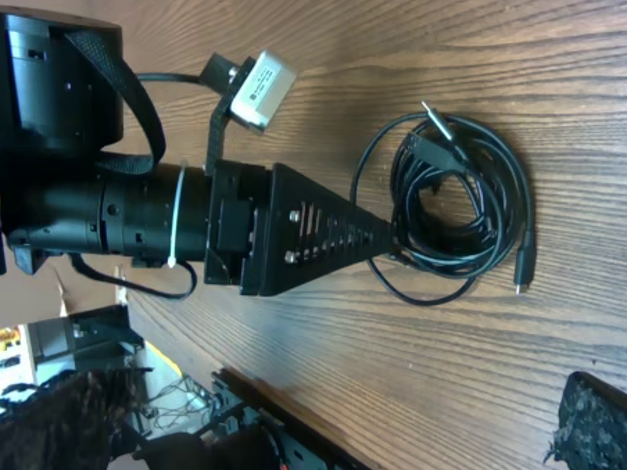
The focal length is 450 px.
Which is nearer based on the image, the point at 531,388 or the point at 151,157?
the point at 151,157

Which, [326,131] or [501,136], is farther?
[326,131]

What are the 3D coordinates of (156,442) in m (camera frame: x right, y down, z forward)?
(-0.147, 0.195, 0.434)

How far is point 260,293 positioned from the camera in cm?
22.8

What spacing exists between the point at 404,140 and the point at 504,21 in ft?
0.322

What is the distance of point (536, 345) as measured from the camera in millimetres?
277

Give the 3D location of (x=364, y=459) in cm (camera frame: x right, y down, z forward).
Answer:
(4.9, 21.4, 42.8)

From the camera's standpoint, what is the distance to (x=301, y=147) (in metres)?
0.429

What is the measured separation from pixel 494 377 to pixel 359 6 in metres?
0.296

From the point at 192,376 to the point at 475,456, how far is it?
0.508 m

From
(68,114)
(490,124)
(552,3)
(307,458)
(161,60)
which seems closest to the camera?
(68,114)

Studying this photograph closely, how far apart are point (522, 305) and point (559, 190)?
7.8 cm

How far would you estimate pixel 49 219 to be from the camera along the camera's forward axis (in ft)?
0.777

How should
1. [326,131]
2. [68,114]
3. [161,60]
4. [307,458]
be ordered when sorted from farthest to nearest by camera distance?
[161,60] > [307,458] > [326,131] > [68,114]

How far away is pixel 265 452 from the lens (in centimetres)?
48.4

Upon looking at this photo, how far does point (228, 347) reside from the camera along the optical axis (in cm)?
61.4

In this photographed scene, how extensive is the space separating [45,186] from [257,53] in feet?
0.952

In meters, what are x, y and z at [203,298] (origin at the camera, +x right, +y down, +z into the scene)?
(-0.154, 0.090, 0.650)

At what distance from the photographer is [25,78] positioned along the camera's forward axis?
0.670ft

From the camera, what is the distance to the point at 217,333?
2.081 ft

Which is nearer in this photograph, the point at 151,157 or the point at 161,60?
the point at 151,157

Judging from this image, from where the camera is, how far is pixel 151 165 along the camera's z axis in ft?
0.816

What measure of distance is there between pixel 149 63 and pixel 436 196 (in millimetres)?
535
